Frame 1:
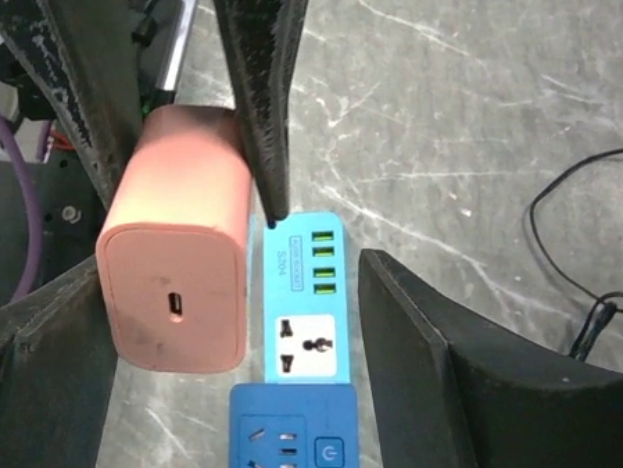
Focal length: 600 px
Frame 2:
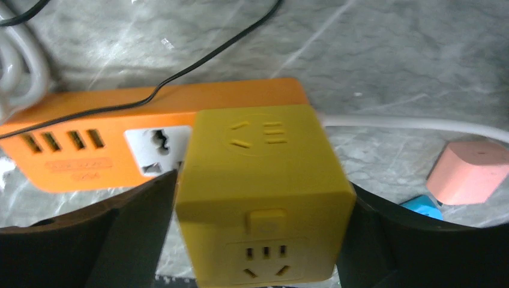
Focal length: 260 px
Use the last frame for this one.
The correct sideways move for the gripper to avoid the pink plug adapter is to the left.
